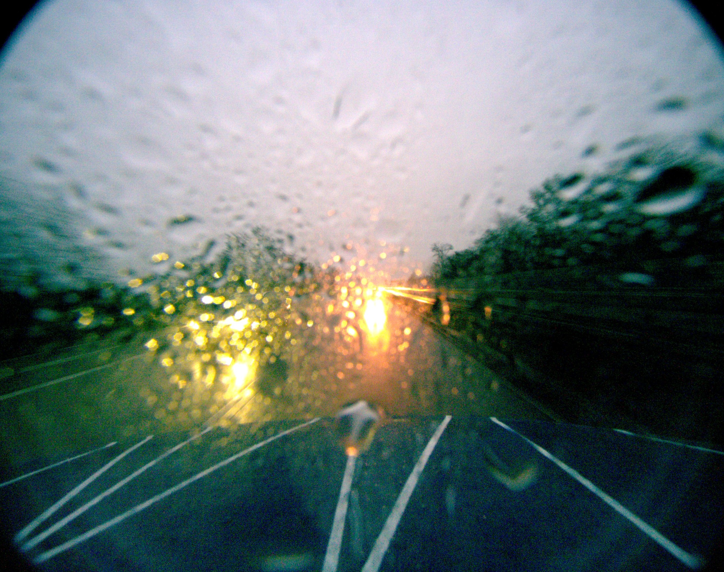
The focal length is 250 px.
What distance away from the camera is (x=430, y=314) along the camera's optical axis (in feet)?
42.5

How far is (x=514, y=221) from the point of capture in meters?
36.6

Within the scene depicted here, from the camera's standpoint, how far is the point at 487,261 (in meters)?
41.0

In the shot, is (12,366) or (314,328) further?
(314,328)

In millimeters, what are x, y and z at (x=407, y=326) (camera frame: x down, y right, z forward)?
(1472, 1722, 9848)

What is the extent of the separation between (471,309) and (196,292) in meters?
22.4

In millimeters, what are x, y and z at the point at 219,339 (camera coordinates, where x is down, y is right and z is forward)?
(1391, -3940, 6960)

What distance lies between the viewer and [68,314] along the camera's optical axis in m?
13.3

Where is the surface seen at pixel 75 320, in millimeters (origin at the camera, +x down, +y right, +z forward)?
(1396, -12693, 11204)

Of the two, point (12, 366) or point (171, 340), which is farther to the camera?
point (171, 340)

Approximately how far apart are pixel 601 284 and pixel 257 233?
34084 millimetres

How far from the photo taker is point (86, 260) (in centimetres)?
1283

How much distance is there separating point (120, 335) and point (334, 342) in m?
9.41

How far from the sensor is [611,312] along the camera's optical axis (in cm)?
369

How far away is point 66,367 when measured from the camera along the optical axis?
614 cm

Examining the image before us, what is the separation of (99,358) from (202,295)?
811 inches

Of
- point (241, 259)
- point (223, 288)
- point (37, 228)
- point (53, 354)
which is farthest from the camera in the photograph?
point (241, 259)

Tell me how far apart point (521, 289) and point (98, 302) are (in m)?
38.4

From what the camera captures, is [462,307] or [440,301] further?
[440,301]

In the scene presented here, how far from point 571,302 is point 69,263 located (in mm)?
17672

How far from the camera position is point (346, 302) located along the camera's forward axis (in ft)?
91.8

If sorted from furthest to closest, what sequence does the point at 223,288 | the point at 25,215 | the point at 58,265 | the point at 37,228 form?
the point at 223,288, the point at 58,265, the point at 37,228, the point at 25,215

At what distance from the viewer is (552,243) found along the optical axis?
31.2 m
